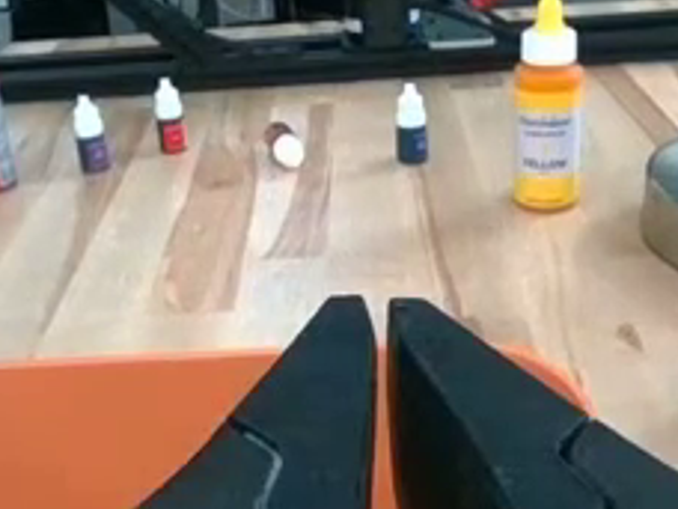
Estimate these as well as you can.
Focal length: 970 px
Looking at this photo, what's the depth of point (581, 203)? Round it. Say it as you would aloud.

twenty-one inches

How distant is point (411, 480) from point (471, 132)? Round it. Say it as you would aloud.

twenty-two inches

Tell me the distance from the viewpoint to point (459, 120). Round it. Say it as you would aloud.

twenty-six inches

depth from camera for point (19, 227)
Round it. Say it as you would aloud.

twenty-two inches

Estimate how far from the lens point (111, 55) is. Round it. Say it as you would aloud.

thirty-one inches

depth check: point (411, 480) beyond point (471, 132)? Return a boolean.

false

